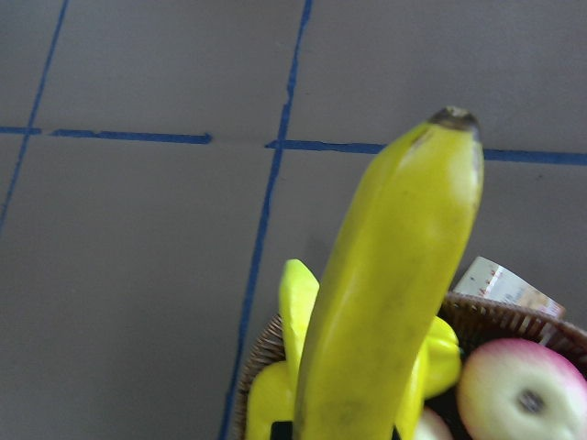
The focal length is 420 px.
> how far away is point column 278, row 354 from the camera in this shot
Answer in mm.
About 372 millimetres
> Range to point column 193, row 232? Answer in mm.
About 467 millimetres
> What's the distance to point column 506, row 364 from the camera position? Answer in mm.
About 269 millimetres
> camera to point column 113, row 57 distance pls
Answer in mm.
About 574 millimetres
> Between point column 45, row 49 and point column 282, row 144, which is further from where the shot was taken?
Point column 45, row 49
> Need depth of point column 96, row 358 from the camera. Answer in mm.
About 477 millimetres
